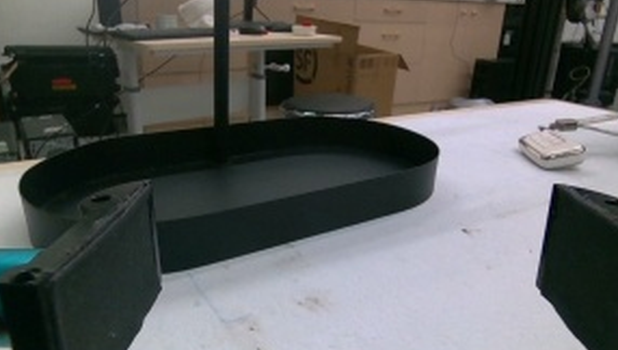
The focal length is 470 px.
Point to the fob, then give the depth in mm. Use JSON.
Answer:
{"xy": [552, 150], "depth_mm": 425}

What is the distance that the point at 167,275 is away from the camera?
0.24 m

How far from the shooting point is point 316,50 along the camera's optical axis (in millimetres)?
2397

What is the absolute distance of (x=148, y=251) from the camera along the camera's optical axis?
9.1 cm

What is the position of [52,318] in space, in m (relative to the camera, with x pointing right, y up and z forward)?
(-0.033, -0.019, 0.060)

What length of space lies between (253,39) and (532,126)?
3.846 ft

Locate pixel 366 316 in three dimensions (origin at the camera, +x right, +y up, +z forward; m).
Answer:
(0.026, -0.066, 0.216)

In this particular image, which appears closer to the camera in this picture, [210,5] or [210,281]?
[210,281]

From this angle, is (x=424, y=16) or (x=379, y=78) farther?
(x=424, y=16)

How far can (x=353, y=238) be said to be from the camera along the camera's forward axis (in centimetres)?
28.6

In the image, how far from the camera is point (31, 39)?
2.59 metres

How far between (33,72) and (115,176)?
2374 millimetres

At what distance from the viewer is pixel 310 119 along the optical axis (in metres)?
0.44

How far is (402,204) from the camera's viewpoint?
12.69 inches

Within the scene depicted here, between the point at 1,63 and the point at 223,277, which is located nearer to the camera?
the point at 223,277

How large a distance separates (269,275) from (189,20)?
5.666 feet

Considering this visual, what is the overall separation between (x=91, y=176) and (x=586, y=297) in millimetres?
332

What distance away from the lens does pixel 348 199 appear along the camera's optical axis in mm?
290
